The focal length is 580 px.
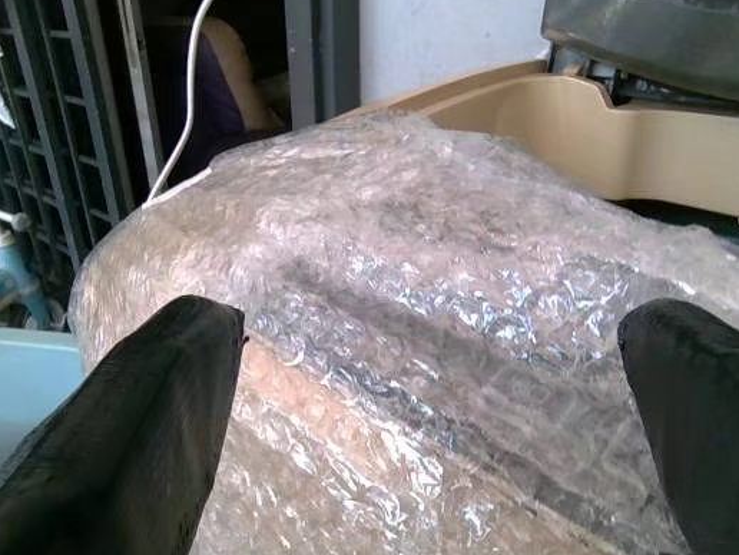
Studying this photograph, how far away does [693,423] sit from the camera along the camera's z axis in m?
0.077

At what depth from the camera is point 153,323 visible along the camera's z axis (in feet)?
0.273

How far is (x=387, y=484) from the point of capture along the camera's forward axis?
0.418ft

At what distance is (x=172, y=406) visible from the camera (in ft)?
0.232

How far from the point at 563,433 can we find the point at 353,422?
46mm

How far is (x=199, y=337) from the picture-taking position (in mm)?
82

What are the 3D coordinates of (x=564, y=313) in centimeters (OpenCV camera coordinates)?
(4.6, 0.8, 13.4)

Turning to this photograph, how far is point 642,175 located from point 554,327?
34.9 cm

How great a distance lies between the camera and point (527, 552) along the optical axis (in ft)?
0.371

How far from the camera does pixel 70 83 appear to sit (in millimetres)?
1292

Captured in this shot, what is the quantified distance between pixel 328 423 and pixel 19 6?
1.403 metres

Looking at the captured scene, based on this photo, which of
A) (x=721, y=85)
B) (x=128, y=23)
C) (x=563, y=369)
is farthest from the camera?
(x=128, y=23)

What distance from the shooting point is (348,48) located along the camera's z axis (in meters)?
0.778

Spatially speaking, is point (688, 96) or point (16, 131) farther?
point (16, 131)

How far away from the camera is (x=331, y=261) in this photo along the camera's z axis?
0.526ft

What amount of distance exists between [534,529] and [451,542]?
0.018m

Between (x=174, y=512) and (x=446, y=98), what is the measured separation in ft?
1.060

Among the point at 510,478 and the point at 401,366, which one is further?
the point at 401,366

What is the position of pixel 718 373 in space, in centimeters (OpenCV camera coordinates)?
(4.4, 1.2, 7.2)

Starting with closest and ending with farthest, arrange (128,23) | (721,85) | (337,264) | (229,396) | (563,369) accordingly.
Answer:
(229,396), (563,369), (337,264), (721,85), (128,23)

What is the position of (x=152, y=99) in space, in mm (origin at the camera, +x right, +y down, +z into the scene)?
(-504, -413, 1368)

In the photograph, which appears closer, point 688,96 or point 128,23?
point 688,96

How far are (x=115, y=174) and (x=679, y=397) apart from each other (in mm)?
1441
